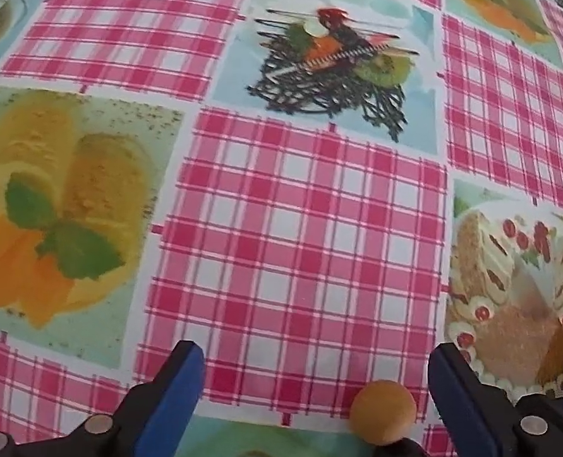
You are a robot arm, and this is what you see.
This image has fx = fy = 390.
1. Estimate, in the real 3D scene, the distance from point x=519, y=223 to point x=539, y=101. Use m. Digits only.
0.105
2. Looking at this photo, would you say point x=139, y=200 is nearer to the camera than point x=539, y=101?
Yes
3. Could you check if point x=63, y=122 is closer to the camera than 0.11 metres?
No
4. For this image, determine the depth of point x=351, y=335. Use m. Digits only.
0.152
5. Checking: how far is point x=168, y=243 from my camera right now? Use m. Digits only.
0.151
